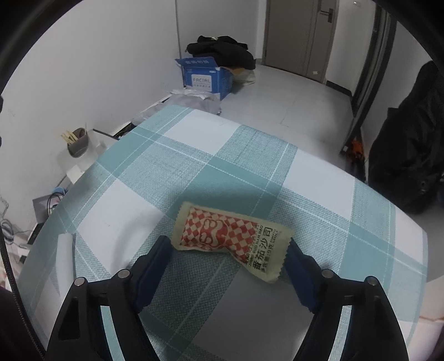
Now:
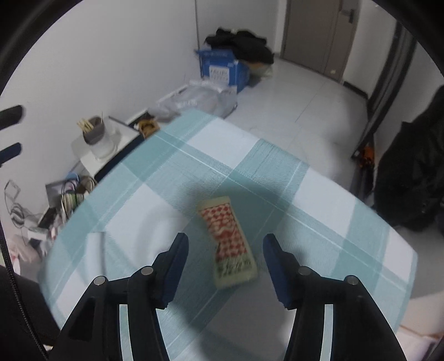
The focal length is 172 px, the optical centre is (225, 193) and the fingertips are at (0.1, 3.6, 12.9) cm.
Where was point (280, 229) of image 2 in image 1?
[273, 215]
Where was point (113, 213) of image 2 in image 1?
[85, 212]
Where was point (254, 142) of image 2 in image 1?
[235, 128]
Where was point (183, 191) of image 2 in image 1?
[158, 182]
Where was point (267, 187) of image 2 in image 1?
[252, 171]
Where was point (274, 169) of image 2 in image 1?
[259, 152]
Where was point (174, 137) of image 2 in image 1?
[150, 131]
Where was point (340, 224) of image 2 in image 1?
[343, 207]
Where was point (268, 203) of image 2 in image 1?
[255, 188]
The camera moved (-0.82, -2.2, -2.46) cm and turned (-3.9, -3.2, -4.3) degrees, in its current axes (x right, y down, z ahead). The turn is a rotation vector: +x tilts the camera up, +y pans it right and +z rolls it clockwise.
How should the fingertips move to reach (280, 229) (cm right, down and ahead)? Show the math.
In image 1: (273, 215)
Lens distortion: small
With the camera's turn undone = (273, 215) rotated by (3.9, 3.2, 4.3) degrees = (282, 207)
Shift in y = 207 - 229 = -22 px
Pixels from centre = 207 - 193 = 14 px
Depth = (focal length * move down - pixels from centre * move ahead) / shift = (172 * (-2.2) - 14 * (-2.46)) / (-22) = (-378.4 - (-34.44)) / (-22) = -343.96 / (-22) = 15.6 cm
Right of the camera: about 5.2 cm
Down from the camera: about 3.5 cm
From the fingertips = (right, down, depth) - fingertips = (5.2, 3.5, 15.6) - (0.1, 3.6, 12.9) = (5.1, -0.1, 2.7) cm
Is that point where the fingertips would close? no
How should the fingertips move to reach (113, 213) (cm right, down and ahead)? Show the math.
In image 1: (85, 212)
Lens distortion: large, but it mostly cancels out here
With the camera's turn undone = (85, 212) rotated by (3.9, 3.2, 4.3) degrees = (100, 190)
Shift in y = 190 - 213 = -23 px
Pixels from centre = 190 - 193 = -3 px
Depth = (focal length * move down - pixels from centre * move ahead) / shift = (172 * (-2.2) - (-3) * (-2.46)) / (-23) = (-378.4 - 7.38) / (-23) = -385.78 / (-23) = 16.8 cm
Right of the camera: about -13.2 cm
Down from the camera: about 2.3 cm
From the fingertips = (right, down, depth) - fingertips = (-13.2, 2.3, 16.8) - (0.1, 3.6, 12.9) = (-13.3, -1.3, 3.9) cm
Is that point where the fingertips would close? no
